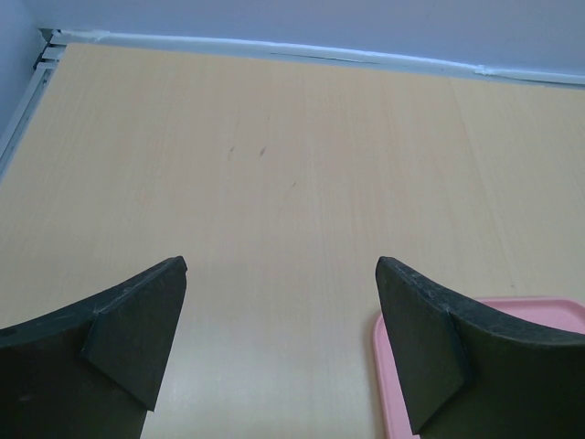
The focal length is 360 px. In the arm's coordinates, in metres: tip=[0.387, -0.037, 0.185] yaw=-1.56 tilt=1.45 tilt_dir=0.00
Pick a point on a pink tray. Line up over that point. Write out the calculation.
Pink tray: at (558, 313)
Where the gripper would land: (268, 354)
Offset right in the picture: about 0.270 m
Offset up in the picture: about 0.041 m
Picture right, in the arm's axes = (cos(yaw), sin(yaw)) = (cos(-1.56), sin(-1.56)) = (0.011, -1.000)
Picture up, in the arm's axes = (-sin(yaw), cos(yaw)) = (1.000, 0.011)
Move = offset right * picture right + offset up * picture up = 0.270 * (0.011, -1.000) + 0.041 * (1.000, 0.011) = (0.044, -0.270) m
Target = tip + move = (0.387, -0.037) + (0.044, -0.270) = (0.431, -0.307) m
Length of the move = sqrt(0.044^2 + (-0.270)^2) = 0.274 m
Already lined up (within 0.02 m)? 0.274 >= 0.02, so no
